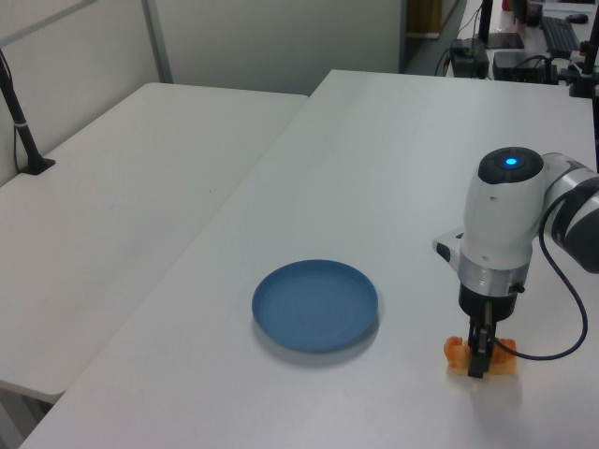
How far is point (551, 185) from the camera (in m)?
0.686
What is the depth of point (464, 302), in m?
0.774
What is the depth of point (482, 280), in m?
0.718
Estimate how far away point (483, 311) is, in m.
0.756
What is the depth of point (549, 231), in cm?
69.2
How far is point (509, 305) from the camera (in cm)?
75.4
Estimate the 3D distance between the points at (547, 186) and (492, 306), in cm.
17.1
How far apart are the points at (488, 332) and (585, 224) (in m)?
0.210
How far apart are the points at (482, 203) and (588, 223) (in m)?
0.115
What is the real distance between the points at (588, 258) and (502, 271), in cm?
9.8
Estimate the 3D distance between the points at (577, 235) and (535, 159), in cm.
9.8
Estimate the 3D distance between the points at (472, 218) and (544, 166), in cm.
9.9
